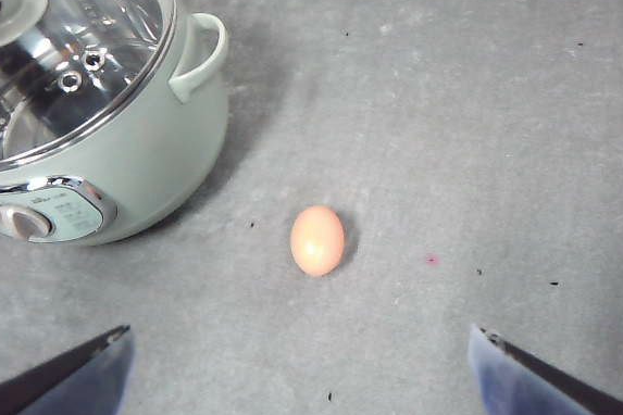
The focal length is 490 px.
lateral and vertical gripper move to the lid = 9 inches to the left / 2 inches up.
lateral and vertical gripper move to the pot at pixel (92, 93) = 8 inches to the left / 1 inch up.
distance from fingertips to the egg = 10 inches.
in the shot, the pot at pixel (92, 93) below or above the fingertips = Above.
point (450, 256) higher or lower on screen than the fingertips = Higher.
